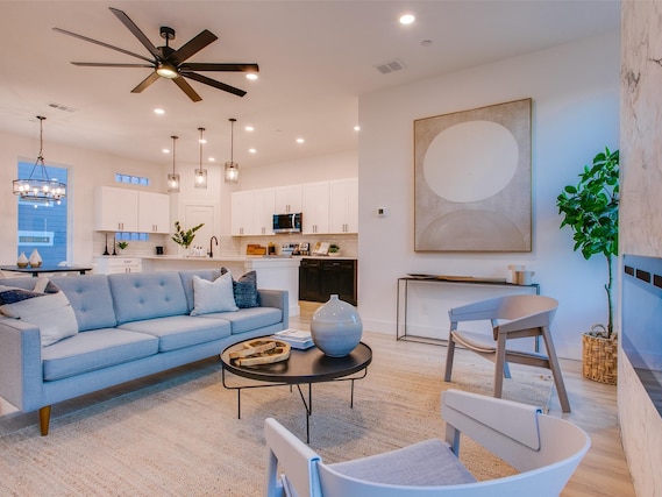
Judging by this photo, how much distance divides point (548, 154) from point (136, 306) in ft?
13.8

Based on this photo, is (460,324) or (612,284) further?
(460,324)

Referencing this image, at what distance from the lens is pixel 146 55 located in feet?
13.4

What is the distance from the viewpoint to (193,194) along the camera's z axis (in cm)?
879

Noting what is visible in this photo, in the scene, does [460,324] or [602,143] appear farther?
[460,324]

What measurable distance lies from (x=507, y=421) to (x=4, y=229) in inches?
324

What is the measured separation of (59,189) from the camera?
599cm

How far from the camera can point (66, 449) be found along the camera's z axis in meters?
2.04

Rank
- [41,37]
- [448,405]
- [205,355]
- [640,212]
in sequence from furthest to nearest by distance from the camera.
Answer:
[41,37] > [205,355] > [640,212] > [448,405]

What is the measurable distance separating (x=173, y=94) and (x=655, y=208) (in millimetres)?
5230

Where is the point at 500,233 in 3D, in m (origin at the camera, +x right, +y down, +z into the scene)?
(1.83, -0.16, 4.03)

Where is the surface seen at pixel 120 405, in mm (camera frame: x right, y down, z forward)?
(-1447, 1080, 2600)

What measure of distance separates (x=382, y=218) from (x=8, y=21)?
13.8 ft

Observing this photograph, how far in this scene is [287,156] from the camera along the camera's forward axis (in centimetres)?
826

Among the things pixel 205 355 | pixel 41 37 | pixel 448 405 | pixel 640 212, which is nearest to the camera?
pixel 448 405

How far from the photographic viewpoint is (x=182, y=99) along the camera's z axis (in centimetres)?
512

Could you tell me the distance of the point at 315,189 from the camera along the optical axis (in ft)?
25.7

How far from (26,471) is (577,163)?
4726 mm

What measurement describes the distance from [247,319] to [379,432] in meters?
1.72

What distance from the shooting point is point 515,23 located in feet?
11.2

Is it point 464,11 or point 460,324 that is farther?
point 460,324

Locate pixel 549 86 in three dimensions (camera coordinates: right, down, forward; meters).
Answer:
(2.24, -1.65, 3.82)

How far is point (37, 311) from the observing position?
8.02ft
